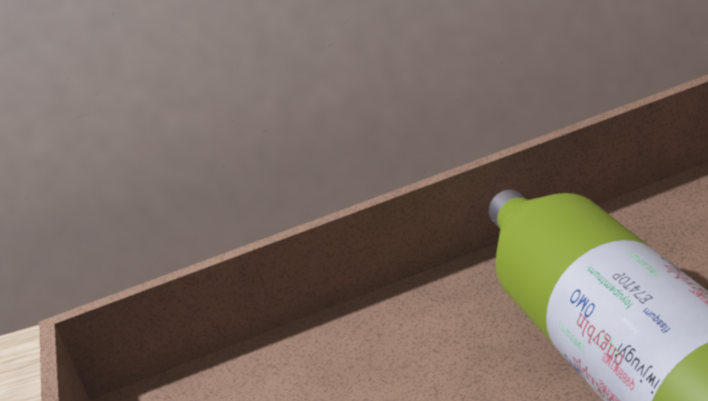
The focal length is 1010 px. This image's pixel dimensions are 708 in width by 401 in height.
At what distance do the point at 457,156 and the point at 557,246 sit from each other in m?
0.456

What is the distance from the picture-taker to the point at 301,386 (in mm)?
719

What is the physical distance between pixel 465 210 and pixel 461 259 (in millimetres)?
41

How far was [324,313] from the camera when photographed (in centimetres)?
79.4

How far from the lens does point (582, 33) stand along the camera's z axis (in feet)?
3.438

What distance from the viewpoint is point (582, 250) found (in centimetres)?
62.4

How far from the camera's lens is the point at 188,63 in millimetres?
1006

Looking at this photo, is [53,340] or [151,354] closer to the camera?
[53,340]

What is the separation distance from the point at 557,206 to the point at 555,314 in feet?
0.286

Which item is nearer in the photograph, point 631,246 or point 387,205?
point 631,246

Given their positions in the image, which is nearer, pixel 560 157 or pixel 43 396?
pixel 43 396

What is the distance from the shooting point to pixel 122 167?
104.5 cm

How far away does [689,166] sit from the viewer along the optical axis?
2.779ft

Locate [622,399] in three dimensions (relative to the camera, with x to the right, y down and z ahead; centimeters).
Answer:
(14.6, 10.8, 55.1)

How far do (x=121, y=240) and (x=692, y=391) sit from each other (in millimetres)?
714

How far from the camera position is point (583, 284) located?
1.978 feet

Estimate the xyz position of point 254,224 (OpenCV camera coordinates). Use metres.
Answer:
(-0.108, 0.026, 1.093)
